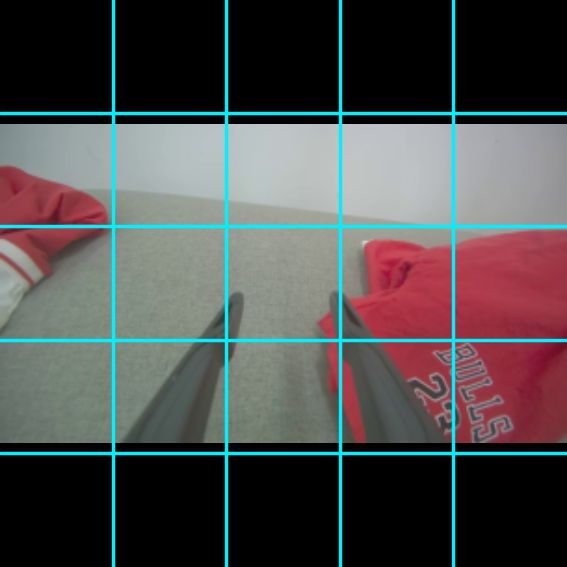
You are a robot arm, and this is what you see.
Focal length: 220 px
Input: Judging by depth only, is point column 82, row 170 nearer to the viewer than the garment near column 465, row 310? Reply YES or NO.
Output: NO.
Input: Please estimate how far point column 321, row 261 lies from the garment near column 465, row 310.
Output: Close to 147 mm.
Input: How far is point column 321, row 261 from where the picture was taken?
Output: Roughly 262 mm.
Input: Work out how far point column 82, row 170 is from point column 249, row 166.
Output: Close to 403 mm.
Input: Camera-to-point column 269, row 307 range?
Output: Estimated at 196 mm.
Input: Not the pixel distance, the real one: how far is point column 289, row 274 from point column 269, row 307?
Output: Somewhere around 53 mm.
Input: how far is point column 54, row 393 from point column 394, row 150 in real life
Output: Roughly 734 mm.
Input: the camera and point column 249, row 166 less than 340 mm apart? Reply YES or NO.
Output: NO.
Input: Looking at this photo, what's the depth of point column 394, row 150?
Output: It's 538 mm away.
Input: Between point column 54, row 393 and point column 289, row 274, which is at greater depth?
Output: I'd go with point column 289, row 274.
